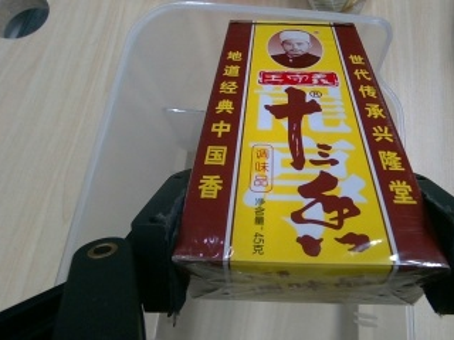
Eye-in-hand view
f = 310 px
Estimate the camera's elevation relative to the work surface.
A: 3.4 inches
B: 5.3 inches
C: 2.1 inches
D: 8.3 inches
D
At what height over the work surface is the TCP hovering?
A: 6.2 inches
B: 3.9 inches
B
